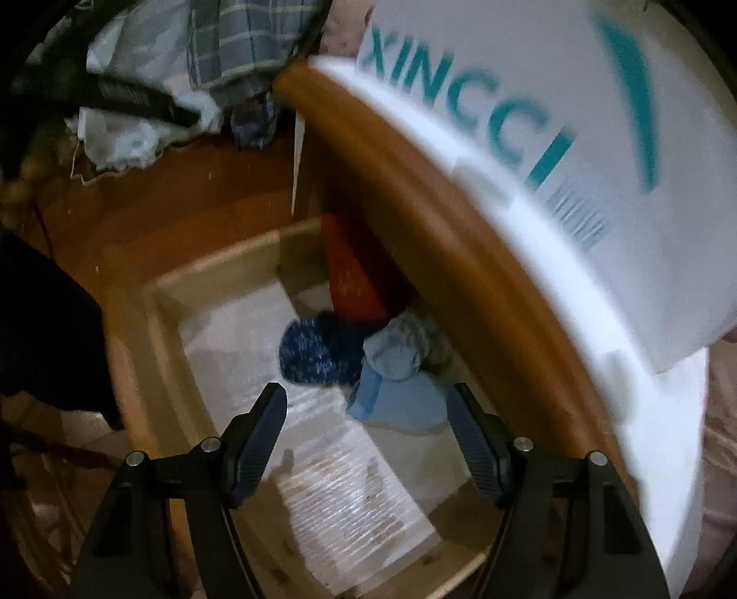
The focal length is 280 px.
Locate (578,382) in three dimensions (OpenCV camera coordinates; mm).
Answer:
(82, 27, 86)

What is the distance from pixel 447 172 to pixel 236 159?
3.076 ft

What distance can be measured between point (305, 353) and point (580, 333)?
8.89 inches

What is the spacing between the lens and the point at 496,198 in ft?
0.395

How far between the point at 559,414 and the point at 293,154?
1.031 metres

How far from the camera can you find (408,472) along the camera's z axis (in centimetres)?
26.3

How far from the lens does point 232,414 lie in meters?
0.248

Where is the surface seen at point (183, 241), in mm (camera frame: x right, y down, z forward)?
(-472, -183, 600)

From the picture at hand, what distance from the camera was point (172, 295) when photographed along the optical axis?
23.1cm

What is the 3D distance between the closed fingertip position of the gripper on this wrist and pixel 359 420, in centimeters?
16.6

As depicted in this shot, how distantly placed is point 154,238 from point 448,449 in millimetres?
801

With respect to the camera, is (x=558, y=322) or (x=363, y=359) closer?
(x=558, y=322)

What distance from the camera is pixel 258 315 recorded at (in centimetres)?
30.0

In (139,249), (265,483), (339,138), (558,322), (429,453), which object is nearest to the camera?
(558,322)

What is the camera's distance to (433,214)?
0.112 metres

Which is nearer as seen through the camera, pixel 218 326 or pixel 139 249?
pixel 218 326

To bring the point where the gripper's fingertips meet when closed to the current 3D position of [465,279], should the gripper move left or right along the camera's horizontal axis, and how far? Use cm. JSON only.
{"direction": "right", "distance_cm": 3.8}

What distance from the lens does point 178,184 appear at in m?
0.676

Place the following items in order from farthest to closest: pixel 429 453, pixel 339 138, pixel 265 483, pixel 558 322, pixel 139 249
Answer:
pixel 139 249, pixel 429 453, pixel 265 483, pixel 339 138, pixel 558 322

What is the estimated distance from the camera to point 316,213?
290mm

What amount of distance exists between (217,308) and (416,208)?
261 millimetres

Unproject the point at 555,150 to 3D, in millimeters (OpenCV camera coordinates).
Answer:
(91, -78, 98)

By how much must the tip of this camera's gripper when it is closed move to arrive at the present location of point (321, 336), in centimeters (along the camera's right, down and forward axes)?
(-4.5, -1.5, 13.8)

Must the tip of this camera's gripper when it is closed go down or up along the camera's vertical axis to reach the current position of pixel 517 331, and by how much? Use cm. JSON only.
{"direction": "up", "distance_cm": 3.0}

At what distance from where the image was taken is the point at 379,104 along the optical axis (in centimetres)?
14.1

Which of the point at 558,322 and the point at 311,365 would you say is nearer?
the point at 558,322

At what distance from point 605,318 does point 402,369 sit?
18.1 centimetres
